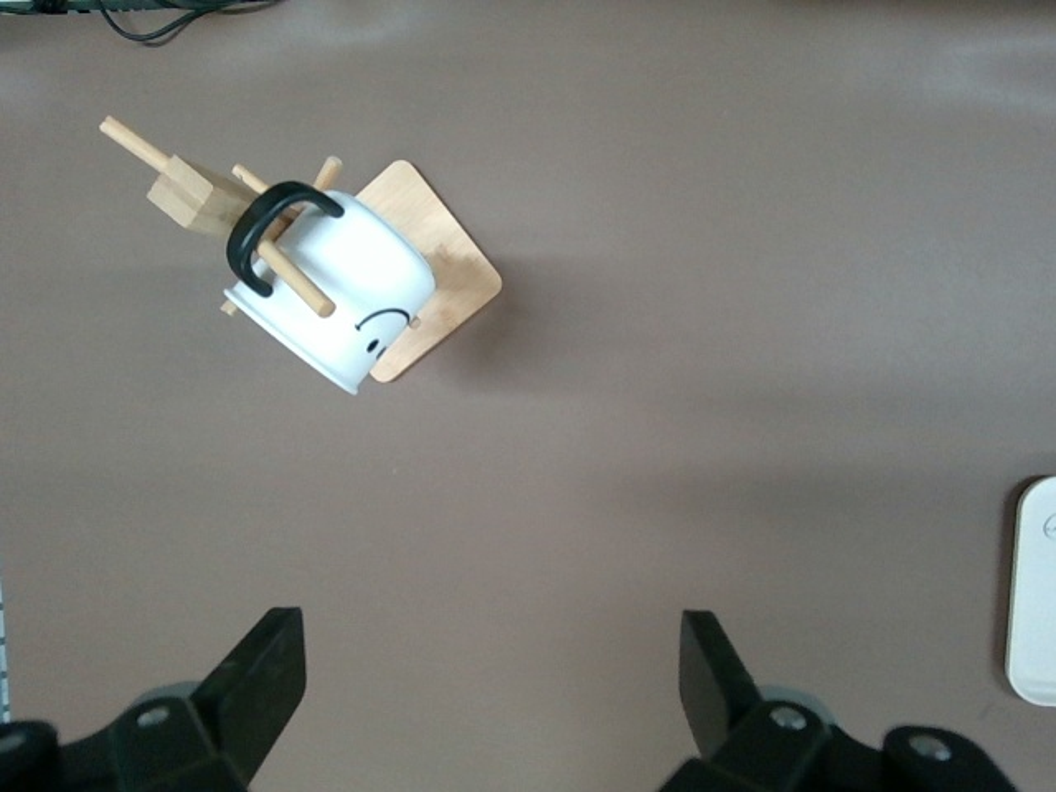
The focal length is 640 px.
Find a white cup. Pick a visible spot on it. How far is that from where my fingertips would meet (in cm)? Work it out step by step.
Where the fingertips would meet: at (493, 644), depth ~ 16.4 cm
White cup: at (380, 281), depth ~ 35.6 cm
Forward = object depth - fingertip depth = 35.6 - 16.4 = 19.2 cm
Right of the fingertips ~ -7.5 cm
Down from the fingertips ~ -13.0 cm
Total distance = sqrt(forward**2 + right**2 + down**2) = sqrt(19.2**2 + (-7.5)**2 + (-13.0)**2) = 24.4 cm
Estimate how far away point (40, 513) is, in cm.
69.6
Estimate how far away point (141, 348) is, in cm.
67.0
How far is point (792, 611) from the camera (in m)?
0.629
